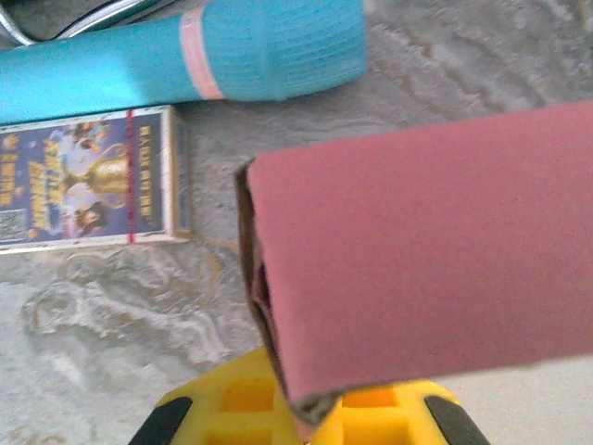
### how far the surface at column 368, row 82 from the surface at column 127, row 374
Straight line: 7 in.

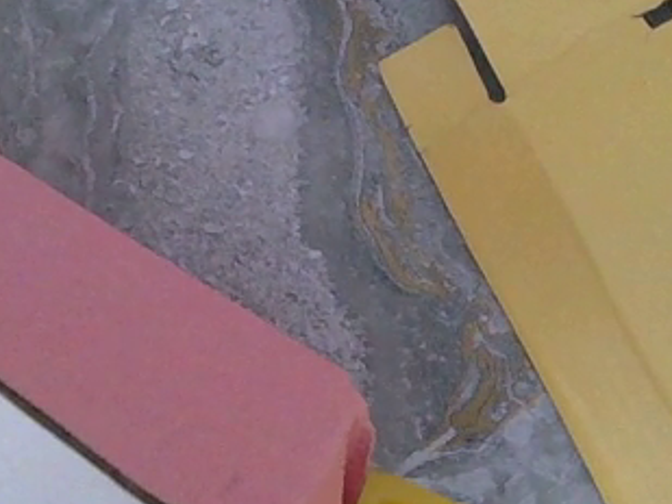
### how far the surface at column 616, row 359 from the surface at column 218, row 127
Straight line: 5 in.

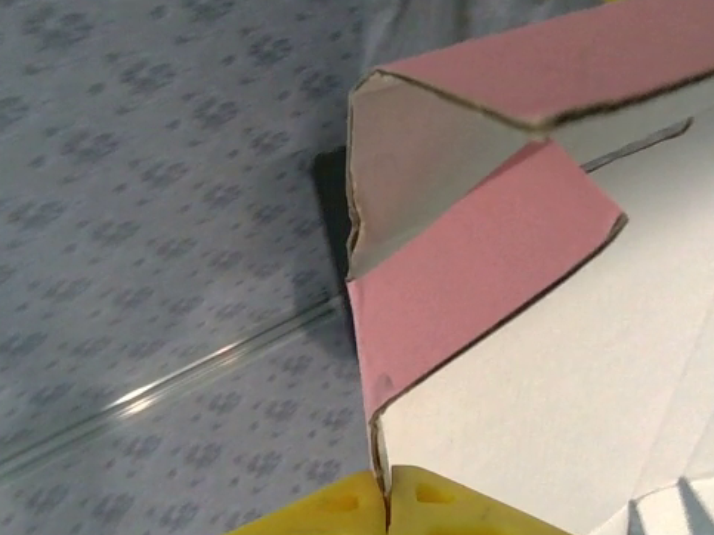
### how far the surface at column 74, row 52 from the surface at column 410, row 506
Straight line: 21 in.

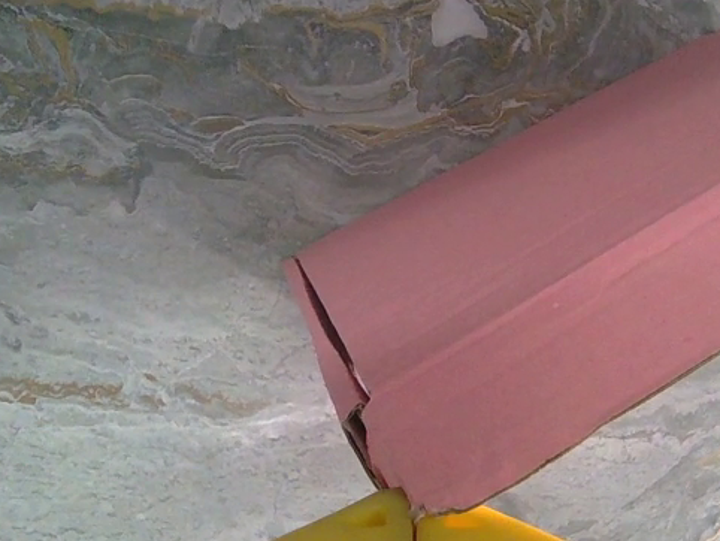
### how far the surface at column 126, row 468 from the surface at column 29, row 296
Straight line: 3 in.

